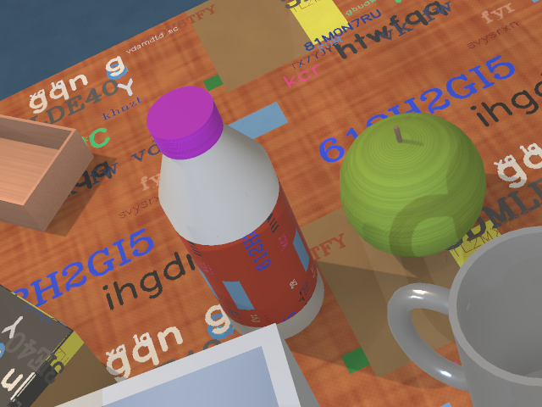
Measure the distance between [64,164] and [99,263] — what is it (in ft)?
0.239

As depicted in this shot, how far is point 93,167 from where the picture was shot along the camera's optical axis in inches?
24.50

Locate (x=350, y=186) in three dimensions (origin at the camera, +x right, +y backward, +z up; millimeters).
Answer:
(39, -481, 8)

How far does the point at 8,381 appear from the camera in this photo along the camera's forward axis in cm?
45.0

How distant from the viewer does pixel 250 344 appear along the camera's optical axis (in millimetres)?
362

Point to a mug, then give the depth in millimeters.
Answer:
(487, 320), 400 millimeters

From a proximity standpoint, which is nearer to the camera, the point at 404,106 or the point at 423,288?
the point at 423,288

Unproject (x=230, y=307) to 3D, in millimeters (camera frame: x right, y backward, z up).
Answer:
(-20, -486, -51)

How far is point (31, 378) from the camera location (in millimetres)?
448

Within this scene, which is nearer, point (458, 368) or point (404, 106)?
point (458, 368)

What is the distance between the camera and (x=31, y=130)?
63.1 centimetres

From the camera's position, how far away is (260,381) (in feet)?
1.239

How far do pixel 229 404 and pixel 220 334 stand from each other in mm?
133

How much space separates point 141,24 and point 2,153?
1.382 metres

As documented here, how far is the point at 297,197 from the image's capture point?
1.833 feet

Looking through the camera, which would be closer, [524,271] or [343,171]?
[524,271]

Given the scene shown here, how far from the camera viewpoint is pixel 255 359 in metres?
0.366

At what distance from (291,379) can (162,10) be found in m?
1.726
